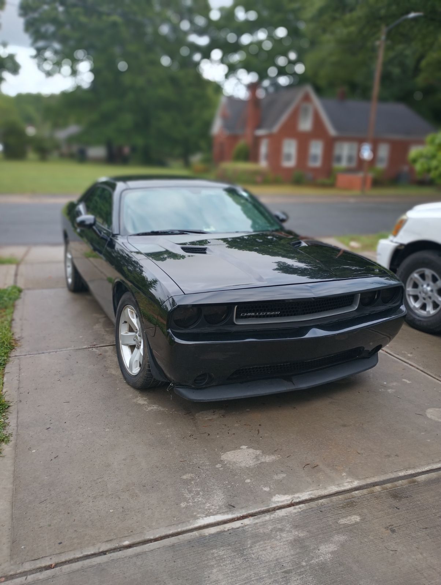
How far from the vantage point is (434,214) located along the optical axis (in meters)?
5.31

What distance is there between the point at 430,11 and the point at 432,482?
511 inches

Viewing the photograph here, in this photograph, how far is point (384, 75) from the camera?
40875 millimetres

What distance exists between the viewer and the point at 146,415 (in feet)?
11.8

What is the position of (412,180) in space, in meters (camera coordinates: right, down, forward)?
(13.91, -8.13, 38.16)

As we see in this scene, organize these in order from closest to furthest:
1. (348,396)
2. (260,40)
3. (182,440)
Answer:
(182,440) < (348,396) < (260,40)

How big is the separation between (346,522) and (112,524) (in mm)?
1151

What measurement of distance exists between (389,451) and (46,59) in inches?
1655

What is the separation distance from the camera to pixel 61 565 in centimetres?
233

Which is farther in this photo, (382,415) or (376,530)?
(382,415)

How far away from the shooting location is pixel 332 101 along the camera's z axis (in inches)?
1491

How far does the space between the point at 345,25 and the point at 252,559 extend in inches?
638

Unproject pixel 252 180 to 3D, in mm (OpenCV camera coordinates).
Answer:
(1920, -6769, 31984)

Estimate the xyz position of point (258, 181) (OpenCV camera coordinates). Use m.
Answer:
(2.32, -6.82, 32.31)

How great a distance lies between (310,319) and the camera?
11.2 ft

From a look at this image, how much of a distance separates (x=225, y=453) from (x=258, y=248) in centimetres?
165

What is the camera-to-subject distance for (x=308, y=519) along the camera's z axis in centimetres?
263

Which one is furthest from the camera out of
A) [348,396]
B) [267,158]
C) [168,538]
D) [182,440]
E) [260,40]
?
[260,40]

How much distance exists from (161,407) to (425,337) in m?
2.90

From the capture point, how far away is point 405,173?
123 feet

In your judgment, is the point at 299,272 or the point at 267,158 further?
the point at 267,158

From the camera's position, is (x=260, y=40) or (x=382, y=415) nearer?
(x=382, y=415)

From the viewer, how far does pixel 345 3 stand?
52.7ft
